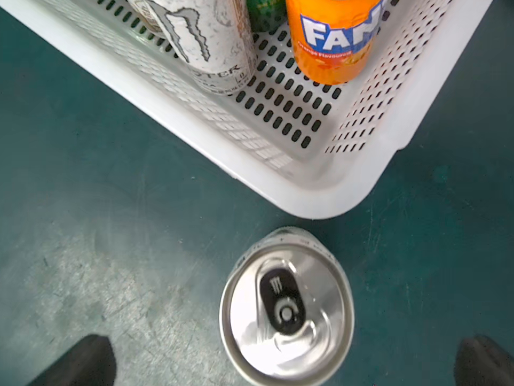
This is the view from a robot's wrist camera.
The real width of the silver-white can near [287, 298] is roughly 2.2 inches.
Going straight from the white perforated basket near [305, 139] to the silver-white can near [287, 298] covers 7.0 inches.
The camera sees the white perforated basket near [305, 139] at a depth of 12.2 inches.
